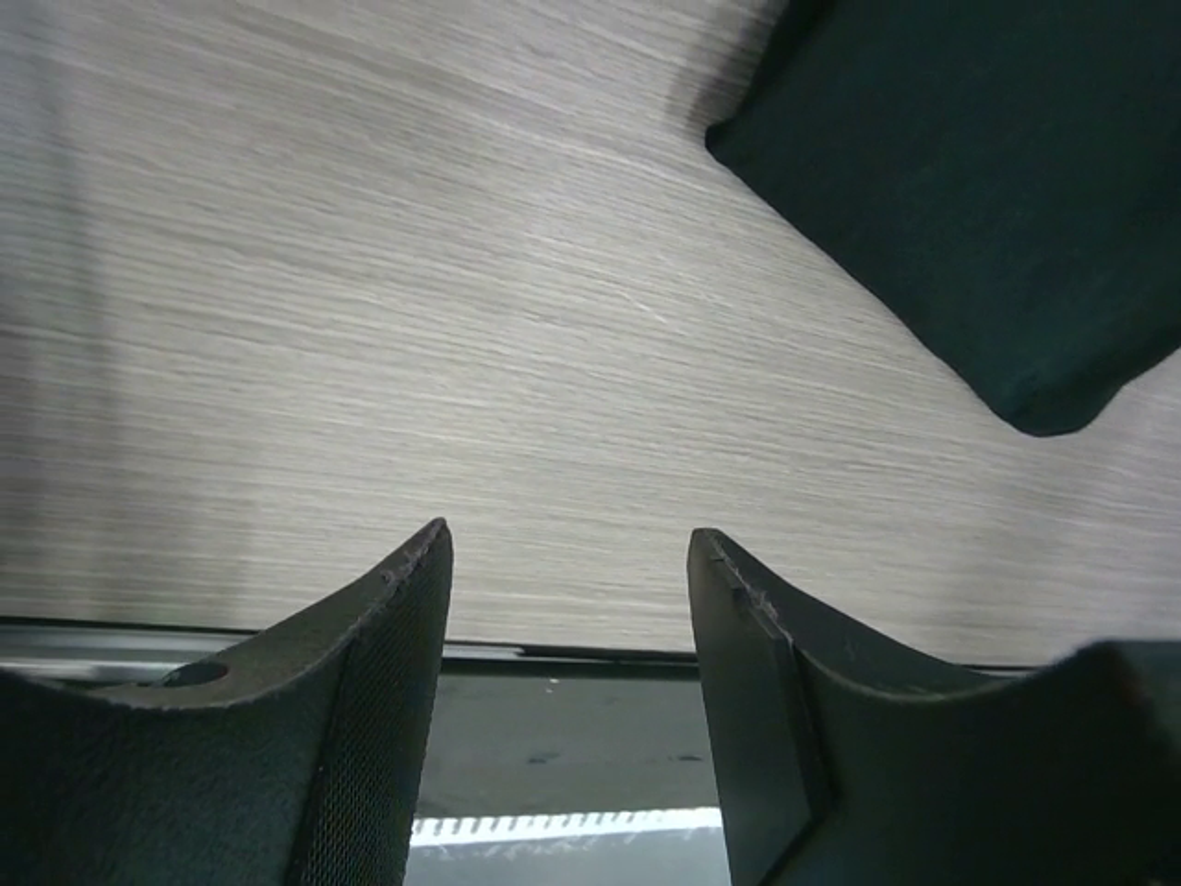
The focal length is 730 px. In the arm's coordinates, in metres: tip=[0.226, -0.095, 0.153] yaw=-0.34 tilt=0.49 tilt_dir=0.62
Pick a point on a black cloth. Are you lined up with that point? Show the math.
Black cloth: at (973, 152)
Spot straight below the gripper: (468, 326)
Error right in the image ≈ 0.201 m
Error up in the image ≈ 0.057 m
Image right, in the arm's axes = (cos(yaw), sin(yaw)) = (cos(-0.34), sin(-0.34)) = (0.943, -0.333)
Image up, in the arm's axes = (-sin(yaw), cos(yaw)) = (0.333, 0.943)
Move = error right × image right + error up × image up = 0.201 × (0.943, -0.333) + 0.057 × (0.333, 0.943) = (0.209, -0.013) m
Goal = tip + move = (0.226, -0.095) + (0.209, -0.013) = (0.435, -0.108) m
Length of the move = √(0.209² + (-0.013)²) = 0.209 m
Lined up (within 0.02 m)? 0.209 ≥ 0.02, so no
